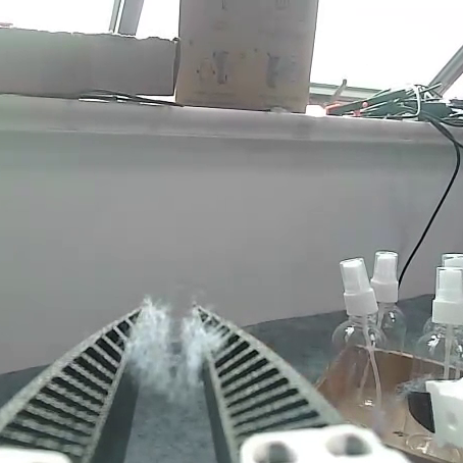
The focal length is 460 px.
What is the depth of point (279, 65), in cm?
53.7
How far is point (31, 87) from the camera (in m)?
0.404
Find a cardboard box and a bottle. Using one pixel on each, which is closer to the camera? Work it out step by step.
Cardboard box: pixel (245, 50), depth ≈ 52.4 cm
Bottle: pixel (393, 323), depth ≈ 38.5 cm
Depths: 38.5 < 52.4
Closer: bottle
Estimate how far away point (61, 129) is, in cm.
42.7
